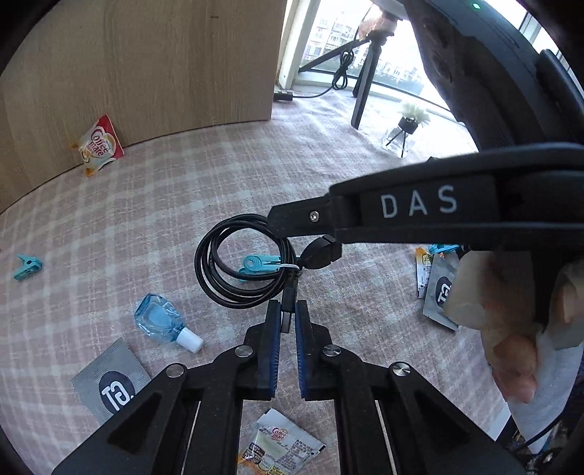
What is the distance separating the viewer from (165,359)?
0.440ft

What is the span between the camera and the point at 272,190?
22.1cm

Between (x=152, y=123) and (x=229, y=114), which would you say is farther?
(x=229, y=114)

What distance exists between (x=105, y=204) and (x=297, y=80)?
0.383 m

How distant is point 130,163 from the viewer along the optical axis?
199 mm

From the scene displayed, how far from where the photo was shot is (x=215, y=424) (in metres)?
0.042

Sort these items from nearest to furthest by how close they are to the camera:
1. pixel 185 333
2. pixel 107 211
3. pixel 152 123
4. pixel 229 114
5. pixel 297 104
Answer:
pixel 185 333 → pixel 107 211 → pixel 152 123 → pixel 229 114 → pixel 297 104

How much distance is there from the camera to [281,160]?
243 mm

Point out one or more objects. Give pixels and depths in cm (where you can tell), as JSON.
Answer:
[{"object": "blue clip", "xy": [263, 264]}, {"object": "checked cloth", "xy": [145, 219], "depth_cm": 17.8}, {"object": "coiled black cable", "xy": [233, 263]}, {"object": "vase", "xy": [405, 124], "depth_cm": 27.0}, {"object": "wooden board", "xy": [145, 61]}, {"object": "blue bottle", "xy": [160, 322], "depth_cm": 13.4}]

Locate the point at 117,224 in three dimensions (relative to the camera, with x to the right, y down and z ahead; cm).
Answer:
(-16.2, -2.2, 16.7)

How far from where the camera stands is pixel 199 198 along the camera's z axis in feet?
0.652

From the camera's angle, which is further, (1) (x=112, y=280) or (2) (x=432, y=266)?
(2) (x=432, y=266)

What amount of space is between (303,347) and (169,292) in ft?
0.407

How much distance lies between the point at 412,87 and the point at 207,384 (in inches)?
30.25

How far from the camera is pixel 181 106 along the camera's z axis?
0.207 metres

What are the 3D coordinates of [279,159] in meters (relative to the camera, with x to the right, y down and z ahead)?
(-0.011, -0.100, 0.243)

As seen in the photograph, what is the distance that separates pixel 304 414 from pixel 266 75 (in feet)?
1.162

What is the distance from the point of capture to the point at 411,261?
224mm
